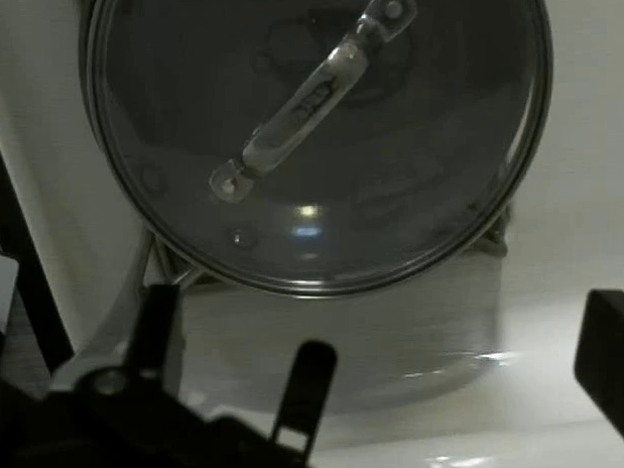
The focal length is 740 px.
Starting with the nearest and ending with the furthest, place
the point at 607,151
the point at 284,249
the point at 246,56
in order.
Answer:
the point at 246,56, the point at 284,249, the point at 607,151

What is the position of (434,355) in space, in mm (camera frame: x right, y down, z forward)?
(84, 84, 521)

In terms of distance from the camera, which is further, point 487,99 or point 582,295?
point 582,295

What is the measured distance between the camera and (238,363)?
52.4cm

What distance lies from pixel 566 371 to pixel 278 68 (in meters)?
0.306

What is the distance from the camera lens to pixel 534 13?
1.078 feet

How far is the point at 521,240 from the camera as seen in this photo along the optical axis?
1.578 feet

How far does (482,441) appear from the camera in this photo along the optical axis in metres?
0.547

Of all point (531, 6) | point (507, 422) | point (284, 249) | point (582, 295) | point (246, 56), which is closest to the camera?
point (531, 6)

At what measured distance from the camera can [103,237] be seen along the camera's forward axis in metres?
0.474

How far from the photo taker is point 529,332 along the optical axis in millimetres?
512

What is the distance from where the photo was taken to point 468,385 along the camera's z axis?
530mm

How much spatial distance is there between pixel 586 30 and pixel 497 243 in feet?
0.442

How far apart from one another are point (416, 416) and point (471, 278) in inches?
4.57

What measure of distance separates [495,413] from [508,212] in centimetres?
15.6

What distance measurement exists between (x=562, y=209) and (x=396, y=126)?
0.154 metres

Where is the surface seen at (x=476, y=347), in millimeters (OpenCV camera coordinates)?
(111, 78, 518)

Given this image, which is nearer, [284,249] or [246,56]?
[246,56]

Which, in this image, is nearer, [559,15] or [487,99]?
[487,99]

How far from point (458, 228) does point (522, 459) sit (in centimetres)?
24.3

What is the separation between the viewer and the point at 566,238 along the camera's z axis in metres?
0.480

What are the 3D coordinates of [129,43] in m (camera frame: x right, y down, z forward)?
(-0.087, -0.091, 0.347)

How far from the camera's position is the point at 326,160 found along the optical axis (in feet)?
1.257
